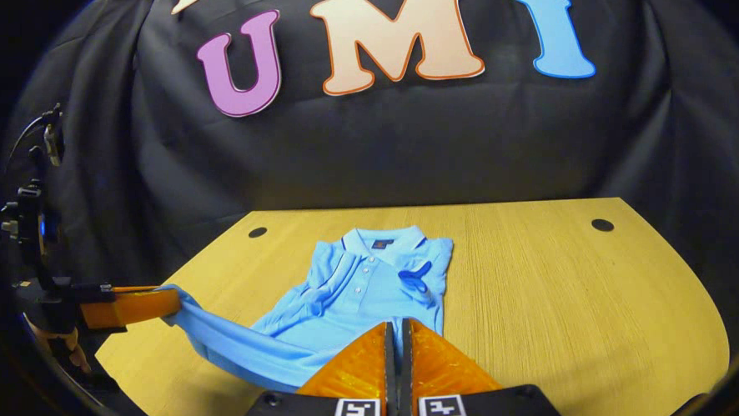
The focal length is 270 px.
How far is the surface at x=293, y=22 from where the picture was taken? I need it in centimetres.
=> 46.1
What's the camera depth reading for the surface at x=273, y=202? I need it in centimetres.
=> 77.1
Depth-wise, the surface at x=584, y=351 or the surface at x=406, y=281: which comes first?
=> surface at x=584, y=351
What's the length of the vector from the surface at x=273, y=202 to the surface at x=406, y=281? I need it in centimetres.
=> 54.9
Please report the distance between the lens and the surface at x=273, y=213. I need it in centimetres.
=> 78.6
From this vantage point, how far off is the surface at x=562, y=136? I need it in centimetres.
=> 47.1
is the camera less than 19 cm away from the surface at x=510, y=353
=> no
